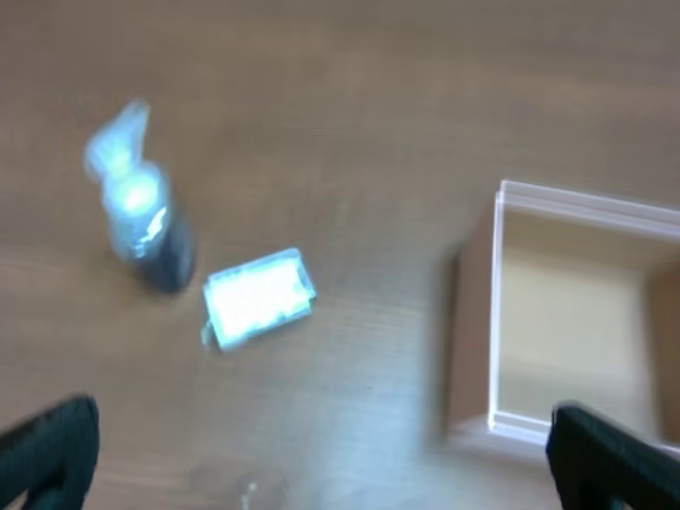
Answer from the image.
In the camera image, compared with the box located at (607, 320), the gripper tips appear lower.
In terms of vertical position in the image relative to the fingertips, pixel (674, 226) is further up.
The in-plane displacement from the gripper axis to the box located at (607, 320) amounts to 27.0 centimetres right and 17.8 centimetres down.
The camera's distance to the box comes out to 44.1 centimetres.
